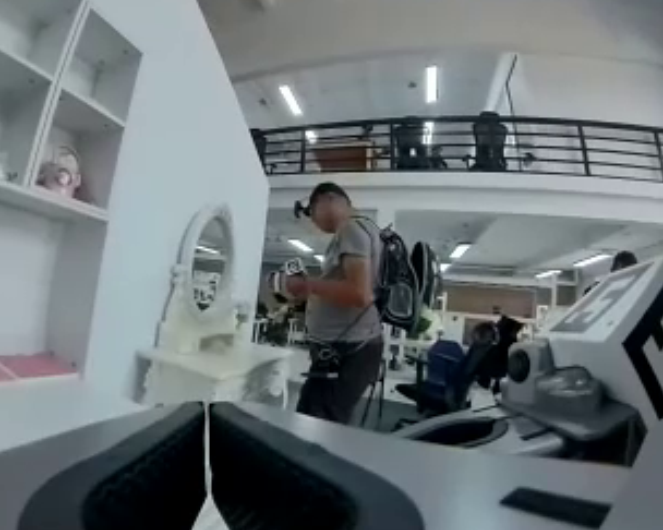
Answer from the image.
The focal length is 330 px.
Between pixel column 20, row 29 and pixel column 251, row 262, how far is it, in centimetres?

~208.0 centimetres

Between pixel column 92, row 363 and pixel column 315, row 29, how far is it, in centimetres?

~593.3 centimetres

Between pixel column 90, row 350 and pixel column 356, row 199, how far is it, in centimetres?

~378.3 centimetres

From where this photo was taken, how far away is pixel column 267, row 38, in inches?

~196.8 inches

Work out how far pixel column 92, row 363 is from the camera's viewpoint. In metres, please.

~0.776 metres

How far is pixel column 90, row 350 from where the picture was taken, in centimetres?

~76.9 centimetres

